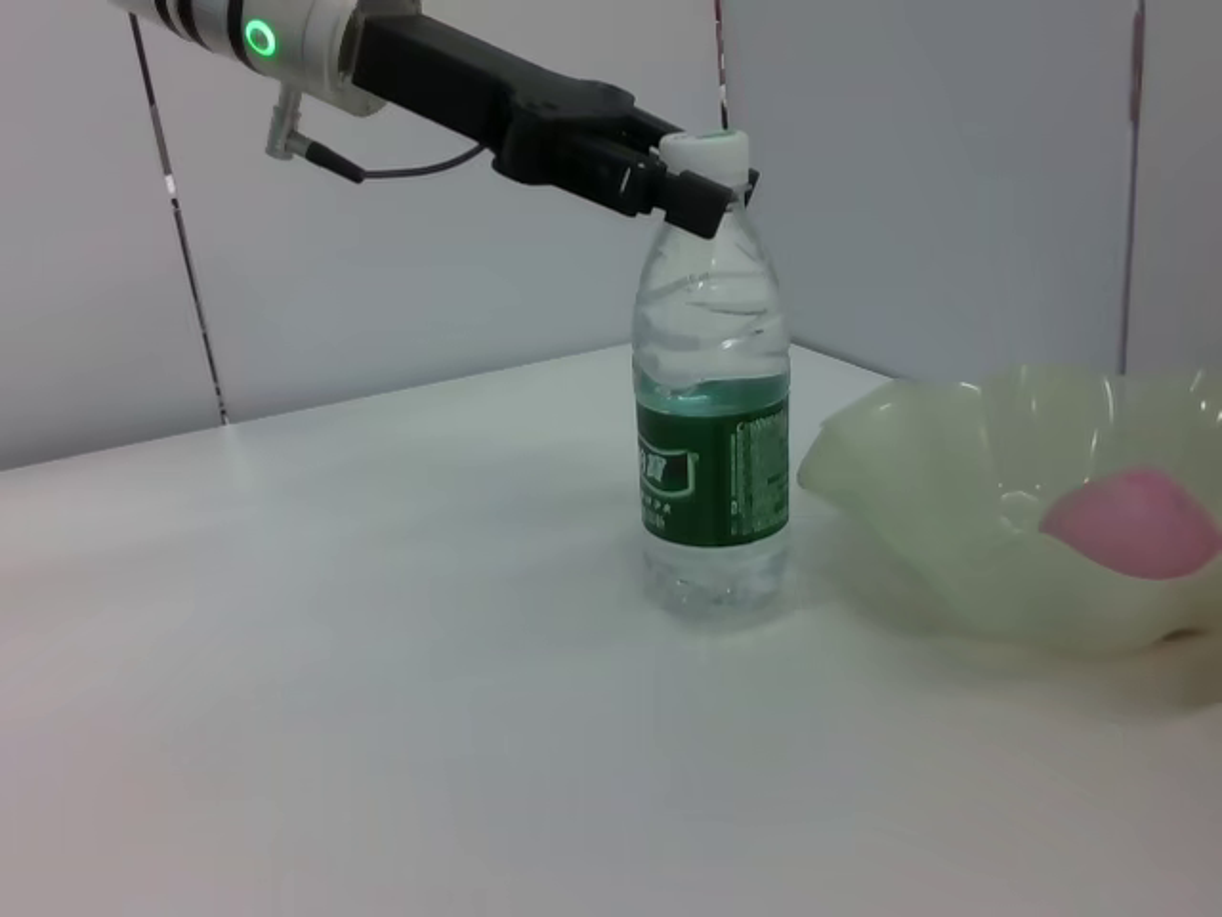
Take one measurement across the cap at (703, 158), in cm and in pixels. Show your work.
Real size ≈ 3.2 cm
Edge pixels: (661, 158), (749, 158)
Size in the image = 749 - 661 = 88 px
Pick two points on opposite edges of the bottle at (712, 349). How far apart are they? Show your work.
Real size ≈ 18.9 cm
Edge pixels: (712, 136), (712, 623)
Size in the image = 623 - 136 = 487 px
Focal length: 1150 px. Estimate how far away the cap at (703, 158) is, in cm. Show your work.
Depth = focal length · real size / size in the image = 1150 · 3.2 / 88 = 41.8 cm
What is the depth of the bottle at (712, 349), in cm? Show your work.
Depth = focal length · real size / size in the image = 1150 · 18.9 / 487 = 44.6 cm
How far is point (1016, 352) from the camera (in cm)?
63.9
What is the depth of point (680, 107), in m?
0.87
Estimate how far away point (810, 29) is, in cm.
75.3
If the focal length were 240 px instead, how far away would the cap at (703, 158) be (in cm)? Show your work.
Depth = focal length · real size / size in the image = 240 · 3.2 / 88 = 8.7 cm
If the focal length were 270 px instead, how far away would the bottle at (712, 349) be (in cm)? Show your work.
Depth = focal length · real size / size in the image = 270 · 18.9 / 487 = 10.5 cm
